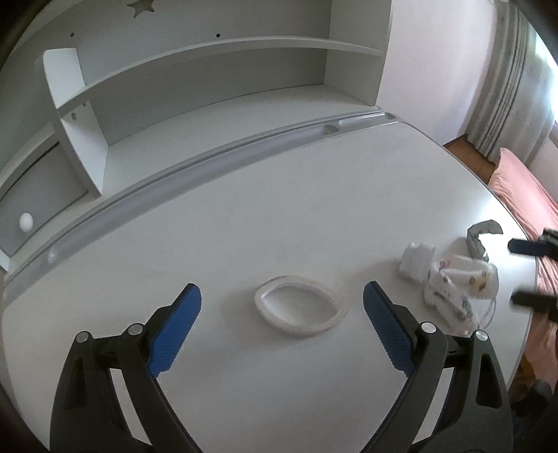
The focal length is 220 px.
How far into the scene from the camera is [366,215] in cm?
18.7

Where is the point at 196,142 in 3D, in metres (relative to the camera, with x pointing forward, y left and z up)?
(0.252, 0.109, 0.110)

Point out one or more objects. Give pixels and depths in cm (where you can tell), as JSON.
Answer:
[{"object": "desk", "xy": [279, 208], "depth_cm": 18.8}, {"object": "ring", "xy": [302, 306]}, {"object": "wrapper", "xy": [460, 285]}]

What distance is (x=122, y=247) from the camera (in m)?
0.157

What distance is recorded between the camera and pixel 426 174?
0.234 m

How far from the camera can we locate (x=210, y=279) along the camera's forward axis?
14.7 centimetres

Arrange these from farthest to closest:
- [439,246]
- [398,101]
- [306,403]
[398,101] → [439,246] → [306,403]

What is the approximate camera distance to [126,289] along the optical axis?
13.5 centimetres

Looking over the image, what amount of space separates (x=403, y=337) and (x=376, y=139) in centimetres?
28.6

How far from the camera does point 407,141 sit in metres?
0.284

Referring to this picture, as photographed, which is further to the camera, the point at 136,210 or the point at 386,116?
the point at 386,116

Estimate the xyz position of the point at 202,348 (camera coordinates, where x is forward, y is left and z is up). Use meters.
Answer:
(0.117, 0.050, -0.080)

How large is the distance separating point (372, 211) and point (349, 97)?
0.333 meters

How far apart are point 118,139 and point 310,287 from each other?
379 millimetres

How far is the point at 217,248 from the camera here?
162mm

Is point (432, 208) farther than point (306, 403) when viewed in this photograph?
Yes

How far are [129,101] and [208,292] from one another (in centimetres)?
33.2

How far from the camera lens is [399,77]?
23.05 inches
